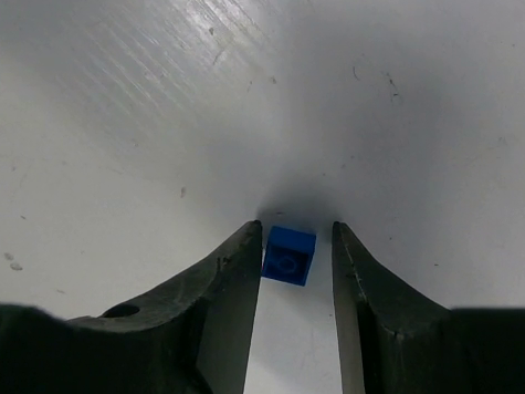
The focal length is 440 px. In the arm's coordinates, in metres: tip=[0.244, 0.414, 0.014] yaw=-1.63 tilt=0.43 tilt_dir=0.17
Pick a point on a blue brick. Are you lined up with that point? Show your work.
Blue brick: at (287, 255)
Going straight down, the gripper lands at: (295, 233)
Offset right in the picture: about -0.002 m
Offset up in the picture: about -0.006 m
Picture right, in the arm's axes = (cos(yaw), sin(yaw)) = (cos(-1.63), sin(-1.63)) = (-0.059, -0.998)
Picture up, in the arm's axes = (-sin(yaw), cos(yaw)) = (0.998, -0.059)
Move = offset right * picture right + offset up * picture up = -0.002 * (-0.059, -0.998) + (-0.006) * (0.998, -0.059) = (-0.006, 0.002) m
Goal = tip + move = (0.244, 0.414) + (-0.006, 0.002) = (0.238, 0.416) m
Distance to move = sqrt((-0.006)^2 + 0.002^2) = 0.006 m
Lined up (within 0.02 m)? 0.006 < 0.02, so yes
